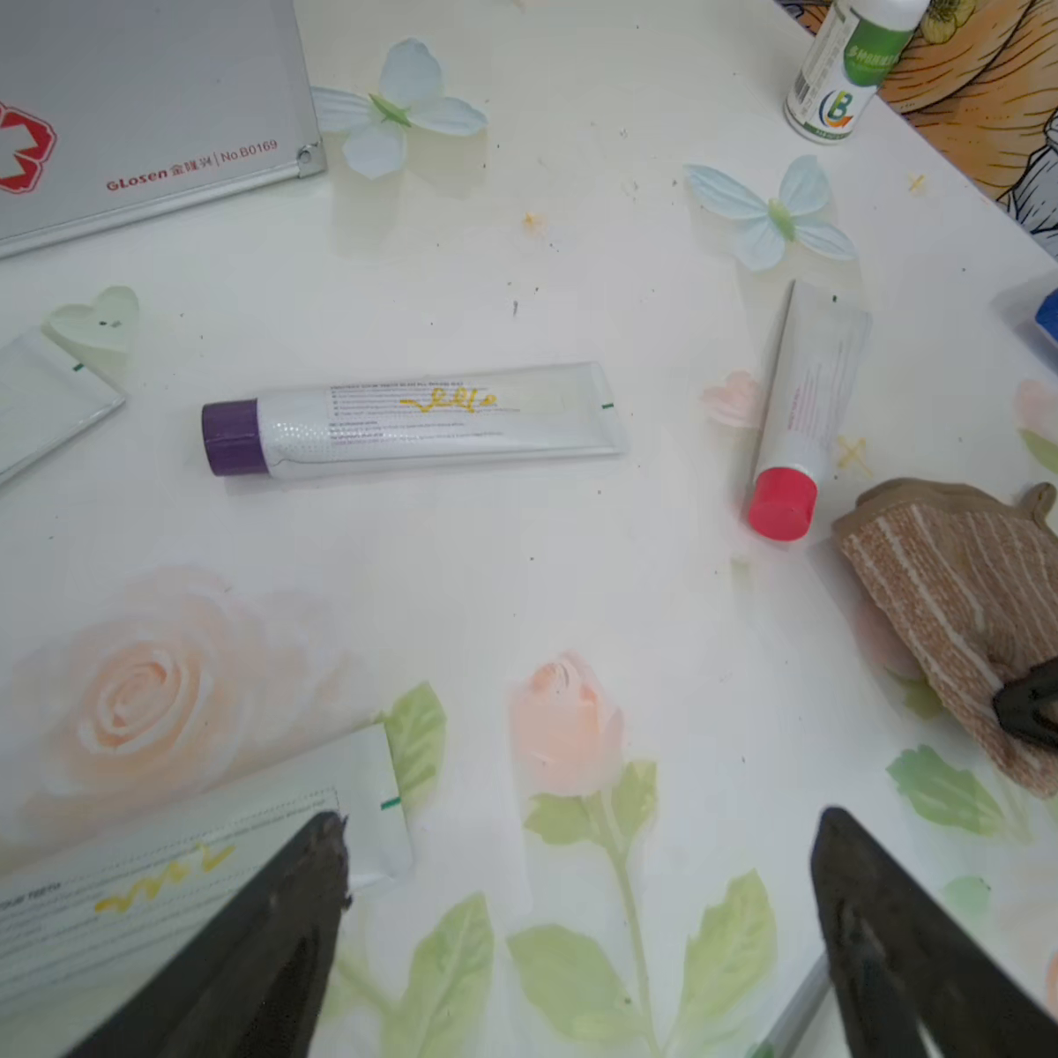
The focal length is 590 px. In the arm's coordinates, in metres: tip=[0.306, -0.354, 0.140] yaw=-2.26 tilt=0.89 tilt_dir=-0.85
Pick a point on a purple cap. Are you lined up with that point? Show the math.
Purple cap: pixel (234, 438)
Going straight down, the gripper lands at: (524, 814)
Offset right in the image: about -0.117 m
Offset up in the image: about 0.124 m
Image right, in the arm's axes = (cos(yaw), sin(yaw)) = (cos(-2.26), sin(-2.26)) = (-0.636, -0.772)
Image up, in the arm's axes = (-sin(yaw), cos(yaw)) = (0.772, -0.636)
Move = offset right * image right + offset up * image up = -0.117 * (-0.636, -0.772) + 0.124 * (0.772, -0.636) = (0.170, 0.011) m
New position = tip + move = (0.306, -0.354) + (0.170, 0.011) = (0.476, -0.343) m
Distance to move = sqrt(0.170^2 + 0.011^2) = 0.170 m
Lined up (within 0.02 m)? 0.170 >= 0.02, so no
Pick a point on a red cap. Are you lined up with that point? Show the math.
Red cap: pixel (782, 505)
Going straight down, the gripper lands at: (524, 814)
Offset right in the image: about 0.106 m
Offset up in the image: about 0.115 m
Image right, in the arm's axes = (cos(yaw), sin(yaw)) = (cos(-2.26), sin(-2.26)) = (-0.636, -0.772)
Image up, in the arm's axes = (-sin(yaw), cos(yaw)) = (0.772, -0.636)
Move = offset right * image right + offset up * image up = 0.106 * (-0.636, -0.772) + 0.115 * (0.772, -0.636) = (0.021, -0.155) m
New position = tip + move = (0.306, -0.354) + (0.021, -0.155) = (0.327, -0.509) m
Distance to move = sqrt(0.021^2 + (-0.155)^2) = 0.156 m
Lined up (within 0.02 m)? 0.156 >= 0.02, so no
